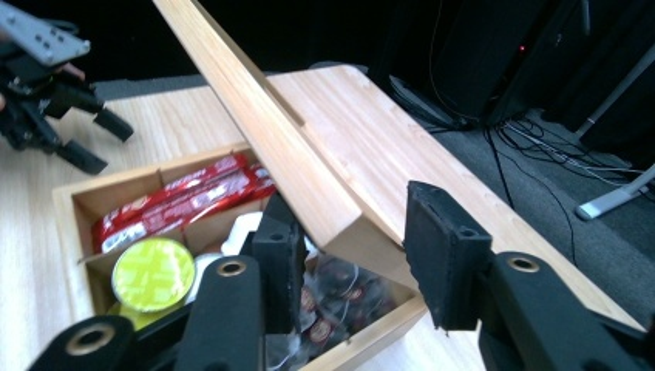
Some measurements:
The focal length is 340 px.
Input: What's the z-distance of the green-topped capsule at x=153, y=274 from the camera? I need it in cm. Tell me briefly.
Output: About 24.3cm from the camera.
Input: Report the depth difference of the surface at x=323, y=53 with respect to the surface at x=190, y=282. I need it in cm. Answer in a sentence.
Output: It's 133.0cm farther away.
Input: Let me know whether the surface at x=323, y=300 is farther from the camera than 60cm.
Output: no
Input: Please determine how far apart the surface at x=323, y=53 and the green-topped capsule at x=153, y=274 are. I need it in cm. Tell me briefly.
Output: About 150.9cm, straight-line.
